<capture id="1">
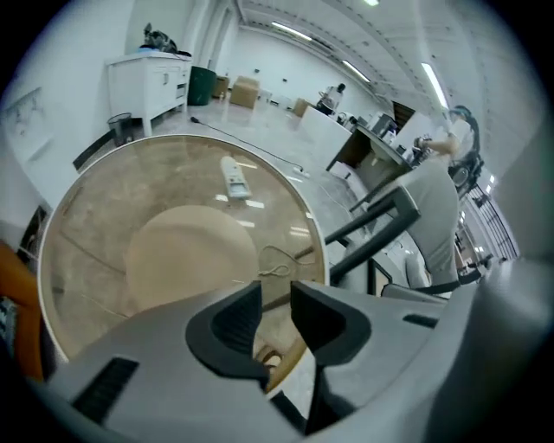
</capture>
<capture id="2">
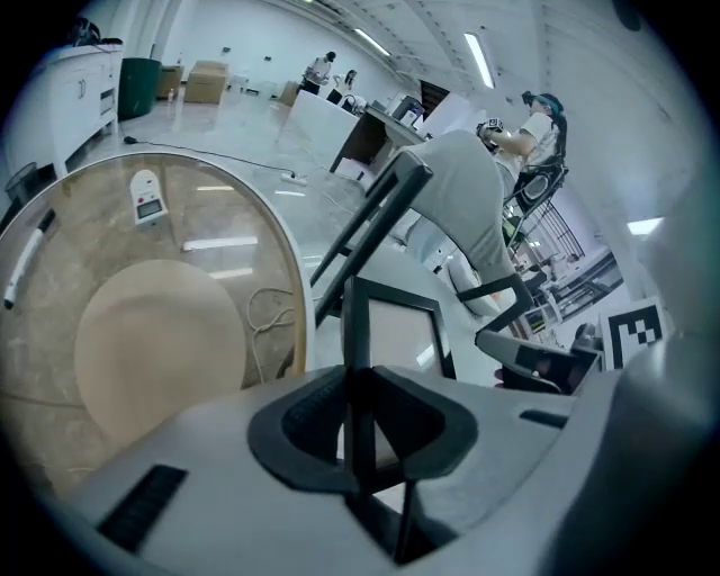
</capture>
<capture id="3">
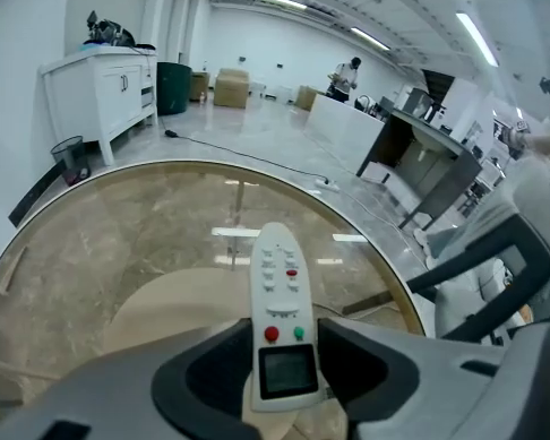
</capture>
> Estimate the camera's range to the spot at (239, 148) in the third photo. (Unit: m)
1.47
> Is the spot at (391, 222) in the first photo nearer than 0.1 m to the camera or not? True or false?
false
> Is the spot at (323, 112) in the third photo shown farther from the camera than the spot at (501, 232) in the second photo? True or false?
true
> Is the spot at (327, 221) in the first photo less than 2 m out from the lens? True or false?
true
